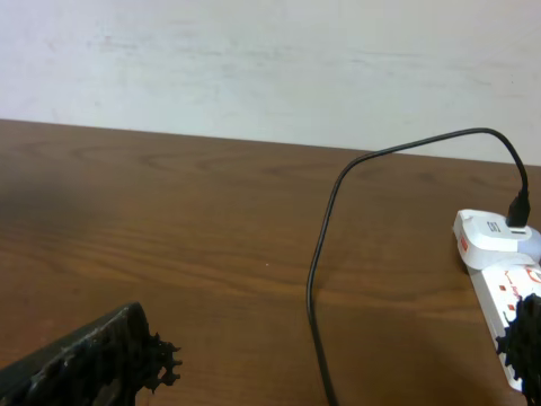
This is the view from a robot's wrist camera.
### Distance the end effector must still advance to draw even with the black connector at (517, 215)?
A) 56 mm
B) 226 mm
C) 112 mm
B

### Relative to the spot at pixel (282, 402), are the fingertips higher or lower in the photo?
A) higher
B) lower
A

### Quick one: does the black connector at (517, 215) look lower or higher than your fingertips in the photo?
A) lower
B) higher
B

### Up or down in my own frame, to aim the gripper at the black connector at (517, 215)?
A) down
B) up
A

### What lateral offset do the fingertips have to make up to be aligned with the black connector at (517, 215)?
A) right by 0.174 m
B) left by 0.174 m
A

